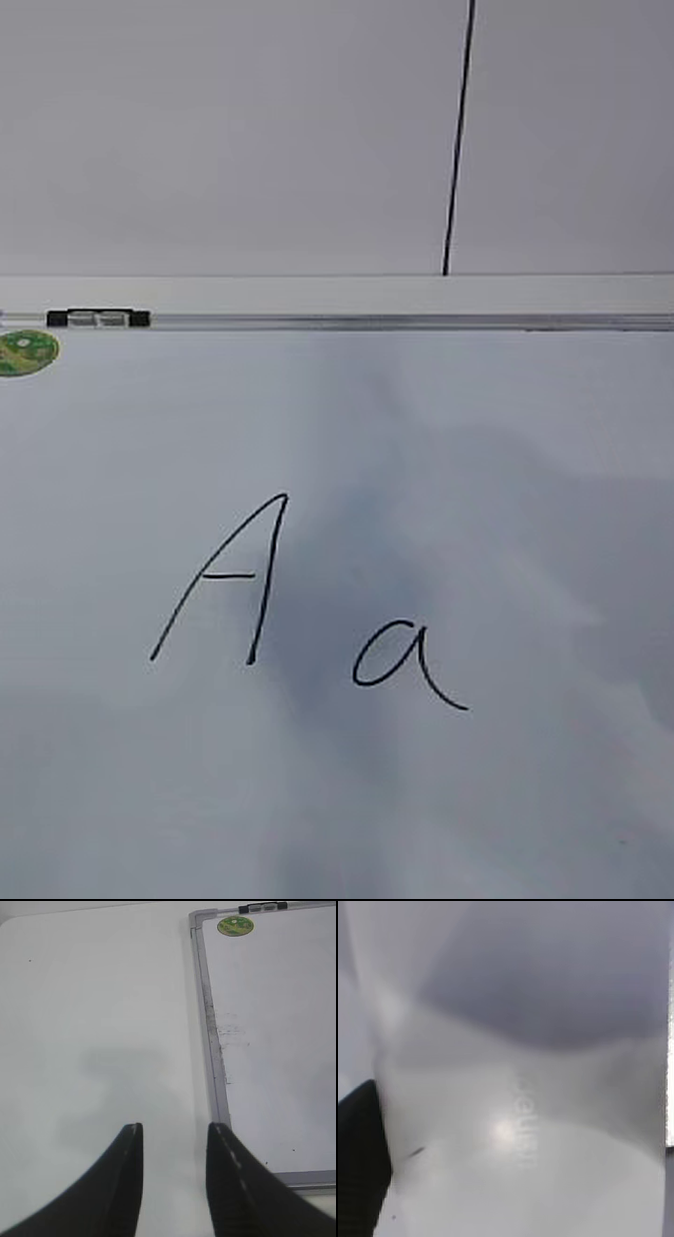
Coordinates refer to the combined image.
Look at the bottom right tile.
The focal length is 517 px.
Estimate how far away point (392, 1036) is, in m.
0.104
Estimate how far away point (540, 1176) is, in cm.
11.7
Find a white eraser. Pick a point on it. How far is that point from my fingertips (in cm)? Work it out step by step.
Where the fingertips would meet: at (537, 1109), depth ≈ 12.1 cm
White eraser: at (509, 978), depth ≈ 10.0 cm
Ahead = object depth - fingertip depth = 10.0 - 12.1 = -2.1 cm
Right of the fingertips ≈ -0.5 cm
Down from the fingertips ≈ -3.0 cm
Total distance = √(ahead² + right² + down²) = √((-2.1)² + (-0.5)² + (-3.0)²) = 3.7 cm
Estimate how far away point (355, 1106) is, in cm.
10.0
